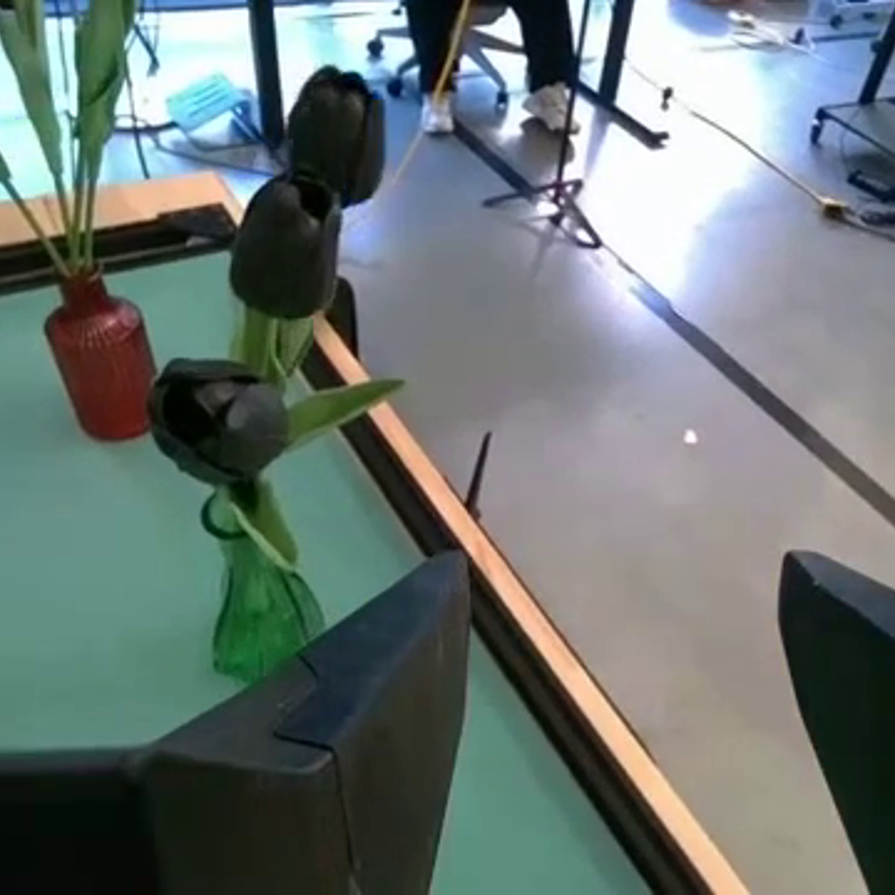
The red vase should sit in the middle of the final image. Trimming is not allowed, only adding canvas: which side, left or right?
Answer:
left
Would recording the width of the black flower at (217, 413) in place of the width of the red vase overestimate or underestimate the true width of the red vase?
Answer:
underestimate
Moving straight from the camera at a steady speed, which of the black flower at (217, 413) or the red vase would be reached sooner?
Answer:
the black flower
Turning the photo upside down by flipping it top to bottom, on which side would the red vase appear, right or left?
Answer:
left
